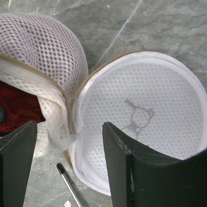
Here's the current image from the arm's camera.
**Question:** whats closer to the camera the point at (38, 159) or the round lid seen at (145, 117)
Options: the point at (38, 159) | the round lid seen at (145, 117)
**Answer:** the round lid seen at (145, 117)

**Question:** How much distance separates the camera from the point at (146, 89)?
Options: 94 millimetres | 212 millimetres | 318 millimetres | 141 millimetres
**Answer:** 212 millimetres

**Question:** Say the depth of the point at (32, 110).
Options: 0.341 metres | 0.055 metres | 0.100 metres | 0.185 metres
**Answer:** 0.185 metres

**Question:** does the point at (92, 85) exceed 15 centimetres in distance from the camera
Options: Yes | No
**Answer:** Yes

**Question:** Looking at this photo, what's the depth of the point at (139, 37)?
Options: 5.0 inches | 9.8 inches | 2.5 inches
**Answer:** 9.8 inches

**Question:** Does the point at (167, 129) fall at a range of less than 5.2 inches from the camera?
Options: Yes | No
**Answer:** No

